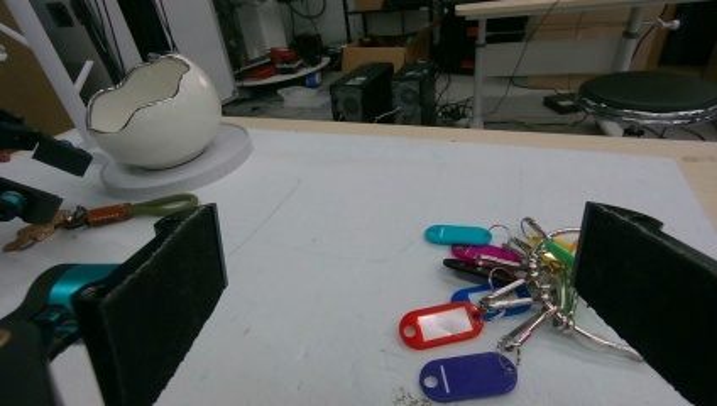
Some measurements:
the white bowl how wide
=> 0.124 metres
